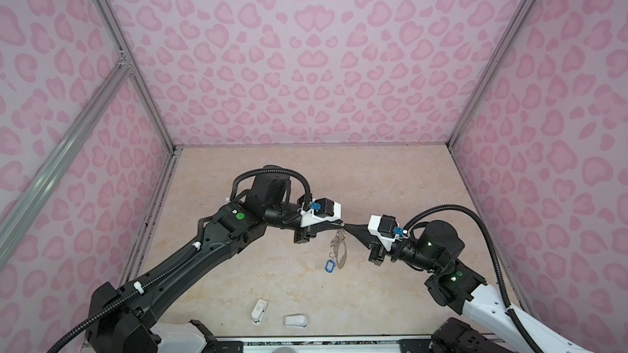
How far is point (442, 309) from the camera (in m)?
0.83
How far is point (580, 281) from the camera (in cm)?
72.6
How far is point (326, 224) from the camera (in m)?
0.62
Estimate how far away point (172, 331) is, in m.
0.54
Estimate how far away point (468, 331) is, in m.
0.65
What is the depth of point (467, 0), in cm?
84.0
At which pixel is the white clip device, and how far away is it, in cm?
(258, 313), 78.4 cm
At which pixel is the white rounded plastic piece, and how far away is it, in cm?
(294, 320), 78.6 cm
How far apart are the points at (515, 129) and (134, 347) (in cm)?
111.2
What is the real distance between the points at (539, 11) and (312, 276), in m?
0.98
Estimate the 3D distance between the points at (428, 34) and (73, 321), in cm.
127.5
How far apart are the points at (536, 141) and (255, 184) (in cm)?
83.0
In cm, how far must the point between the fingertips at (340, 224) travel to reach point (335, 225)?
2.8
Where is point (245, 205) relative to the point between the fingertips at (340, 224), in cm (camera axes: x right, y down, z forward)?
-20.1, -5.3, -8.0
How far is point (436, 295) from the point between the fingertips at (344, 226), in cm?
22.4
